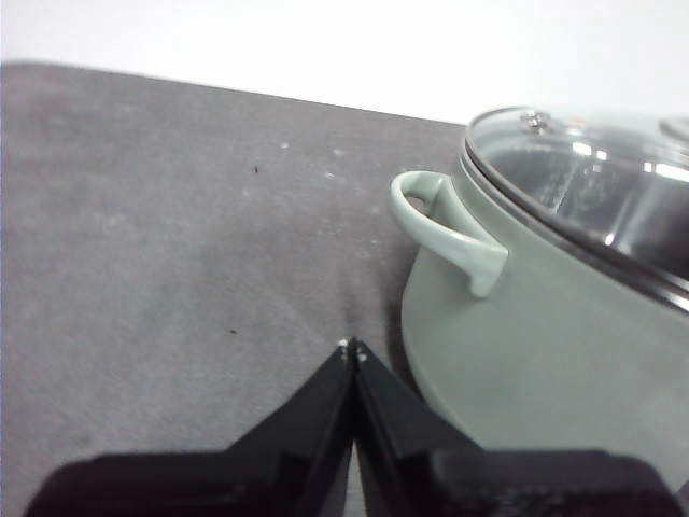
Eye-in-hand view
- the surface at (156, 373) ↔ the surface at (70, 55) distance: 0.590 metres.
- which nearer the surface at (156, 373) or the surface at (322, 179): The surface at (156, 373).
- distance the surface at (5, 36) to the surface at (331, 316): 0.633 metres.
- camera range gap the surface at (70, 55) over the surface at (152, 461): 0.608 metres.
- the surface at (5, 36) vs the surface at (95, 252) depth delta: 0.299 metres.
